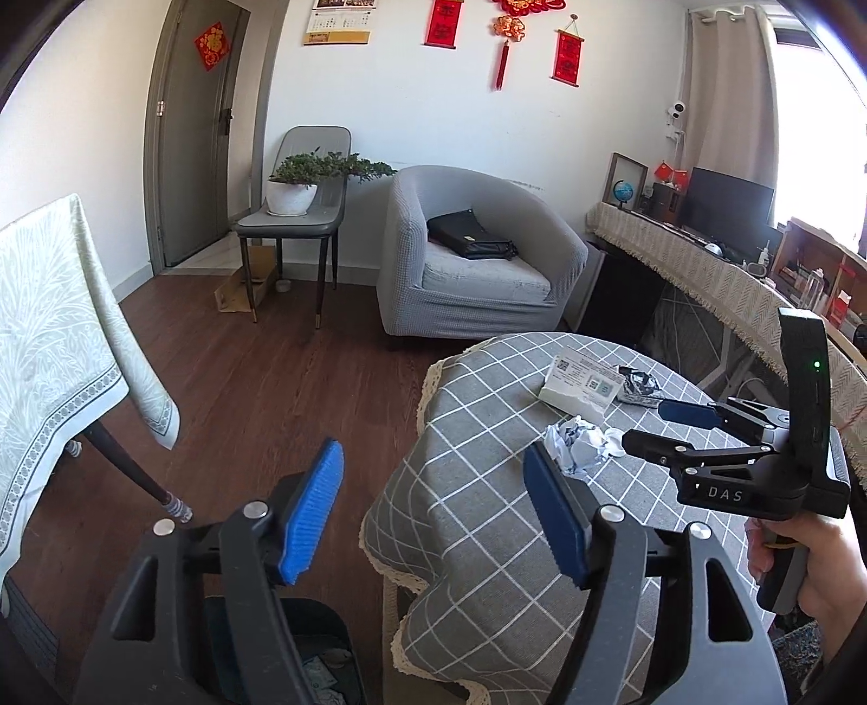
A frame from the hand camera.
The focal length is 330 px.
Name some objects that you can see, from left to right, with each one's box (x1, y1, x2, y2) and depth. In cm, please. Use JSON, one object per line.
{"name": "cardboard box", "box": [215, 245, 277, 312], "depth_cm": 138.3}
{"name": "gray chair", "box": [235, 126, 351, 329], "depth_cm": 114.1}
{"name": "potted green plant", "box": [266, 148, 396, 216], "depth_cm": 108.7}
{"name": "gray chair", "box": [377, 166, 587, 339], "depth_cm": 106.2}
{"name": "black leather bag", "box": [428, 210, 518, 260], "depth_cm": 127.5}
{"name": "white paper box", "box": [539, 348, 625, 426], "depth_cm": 32.7}
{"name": "crumpled white paper", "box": [544, 416, 626, 480], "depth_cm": 24.5}
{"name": "blue globe", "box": [613, 180, 635, 203], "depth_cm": 135.8}
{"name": "crumpled black plastic wrapper", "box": [617, 366, 665, 408], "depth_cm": 35.1}

